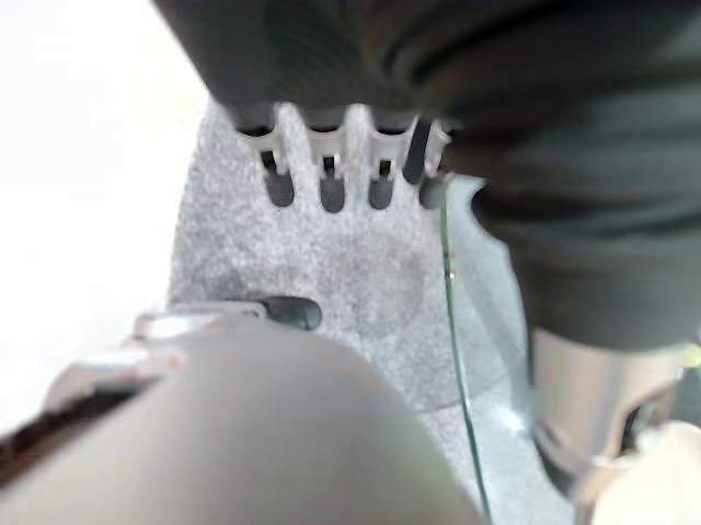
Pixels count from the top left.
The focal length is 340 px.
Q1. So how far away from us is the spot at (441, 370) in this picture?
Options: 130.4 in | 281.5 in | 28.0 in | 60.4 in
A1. 28.0 in

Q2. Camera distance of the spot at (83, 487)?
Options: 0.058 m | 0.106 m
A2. 0.106 m

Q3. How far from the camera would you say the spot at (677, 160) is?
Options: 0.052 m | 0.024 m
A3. 0.052 m

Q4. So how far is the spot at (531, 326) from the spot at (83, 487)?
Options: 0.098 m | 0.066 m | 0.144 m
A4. 0.144 m

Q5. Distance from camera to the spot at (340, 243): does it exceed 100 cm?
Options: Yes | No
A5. No

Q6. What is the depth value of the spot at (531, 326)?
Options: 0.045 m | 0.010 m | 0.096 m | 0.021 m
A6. 0.096 m

